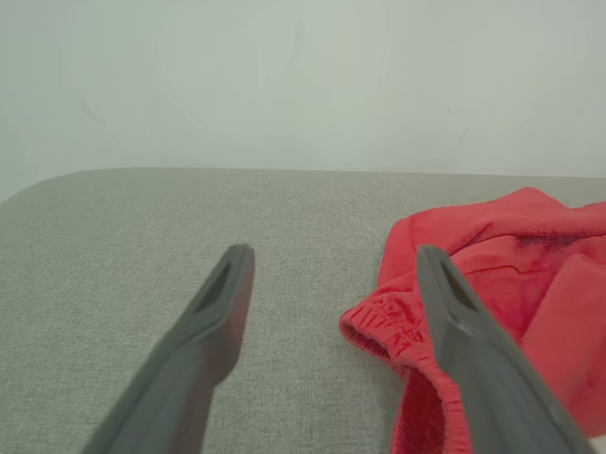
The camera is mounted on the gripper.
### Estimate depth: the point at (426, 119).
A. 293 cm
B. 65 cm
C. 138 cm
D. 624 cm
B

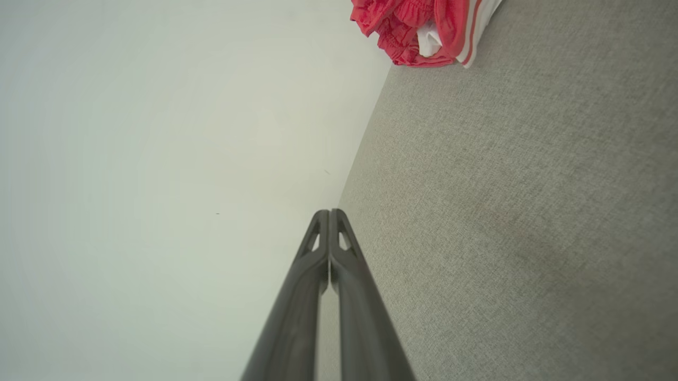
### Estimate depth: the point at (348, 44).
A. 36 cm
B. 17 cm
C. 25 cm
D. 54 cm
D

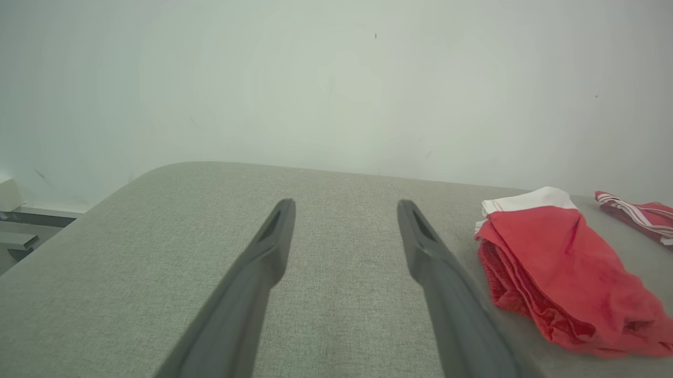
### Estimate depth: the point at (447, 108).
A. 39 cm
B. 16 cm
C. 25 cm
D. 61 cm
D

